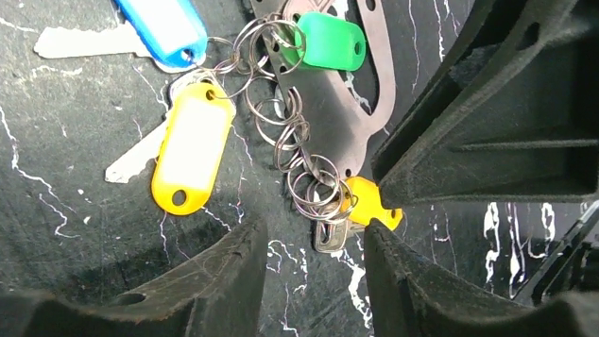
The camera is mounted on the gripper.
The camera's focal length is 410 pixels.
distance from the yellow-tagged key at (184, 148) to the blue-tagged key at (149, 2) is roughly 2 inches
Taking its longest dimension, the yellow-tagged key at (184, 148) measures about 2 inches.
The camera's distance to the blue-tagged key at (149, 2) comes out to 5 inches.
